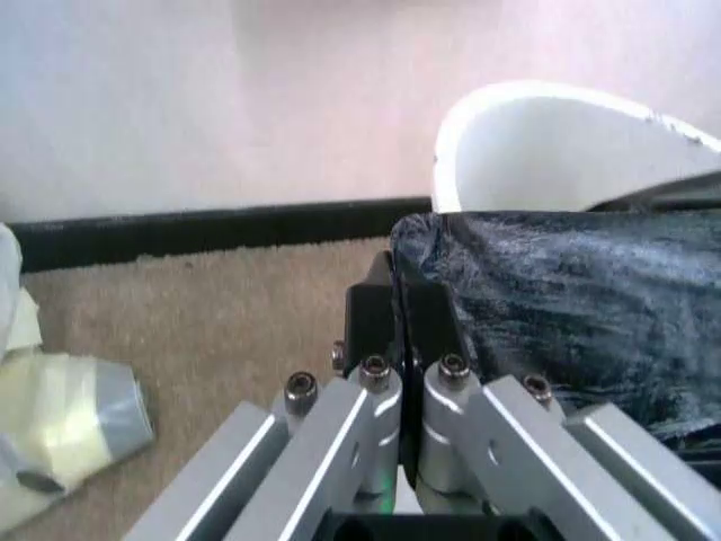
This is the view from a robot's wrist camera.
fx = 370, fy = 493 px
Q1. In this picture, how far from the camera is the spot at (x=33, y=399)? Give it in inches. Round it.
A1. Around 12 in.

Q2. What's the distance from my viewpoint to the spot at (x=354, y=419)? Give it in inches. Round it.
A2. Around 3 in.

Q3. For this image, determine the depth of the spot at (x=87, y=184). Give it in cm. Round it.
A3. Around 40 cm.

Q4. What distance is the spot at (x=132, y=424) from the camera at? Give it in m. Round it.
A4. Around 0.32 m.

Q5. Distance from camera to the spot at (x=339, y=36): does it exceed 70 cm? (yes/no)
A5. No.

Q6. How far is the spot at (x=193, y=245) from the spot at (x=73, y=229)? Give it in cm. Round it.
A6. Around 13 cm.

